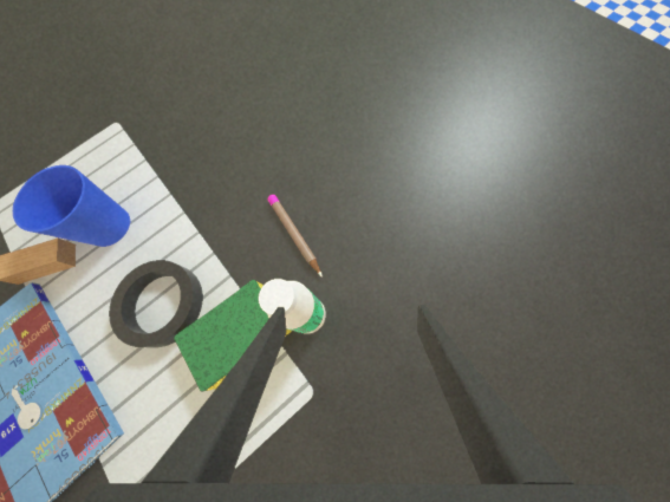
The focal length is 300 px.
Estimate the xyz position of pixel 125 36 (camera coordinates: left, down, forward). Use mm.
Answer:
(407, -420, 596)

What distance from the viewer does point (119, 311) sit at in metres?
0.380

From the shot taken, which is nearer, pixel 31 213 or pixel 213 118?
pixel 31 213

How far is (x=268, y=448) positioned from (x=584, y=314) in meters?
0.382

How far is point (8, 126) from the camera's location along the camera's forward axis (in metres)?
0.551

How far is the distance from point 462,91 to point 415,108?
3.06 inches

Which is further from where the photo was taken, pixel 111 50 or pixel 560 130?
pixel 111 50

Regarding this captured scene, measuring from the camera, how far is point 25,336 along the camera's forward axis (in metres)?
0.400

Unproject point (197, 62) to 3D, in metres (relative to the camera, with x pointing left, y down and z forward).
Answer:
(0.246, -0.341, 0.548)

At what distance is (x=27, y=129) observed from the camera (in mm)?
543

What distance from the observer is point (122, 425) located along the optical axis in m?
0.360

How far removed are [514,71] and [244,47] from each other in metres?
0.460

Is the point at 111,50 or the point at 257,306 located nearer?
the point at 257,306

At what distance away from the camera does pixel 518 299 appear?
13.82 inches

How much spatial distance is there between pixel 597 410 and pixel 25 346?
668 mm

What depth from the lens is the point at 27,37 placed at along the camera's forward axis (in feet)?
2.072

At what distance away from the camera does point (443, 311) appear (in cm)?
35.7

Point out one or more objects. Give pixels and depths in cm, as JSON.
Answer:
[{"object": "key", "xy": [27, 411], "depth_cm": 36.5}, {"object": "sponge", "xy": [222, 336], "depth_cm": 34.6}, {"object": "cup", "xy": [59, 199], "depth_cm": 41.2}, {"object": "bottle", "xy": [293, 304], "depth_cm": 25.8}, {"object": "marker", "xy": [294, 233], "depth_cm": 40.1}, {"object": "block", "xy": [36, 261], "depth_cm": 41.5}]
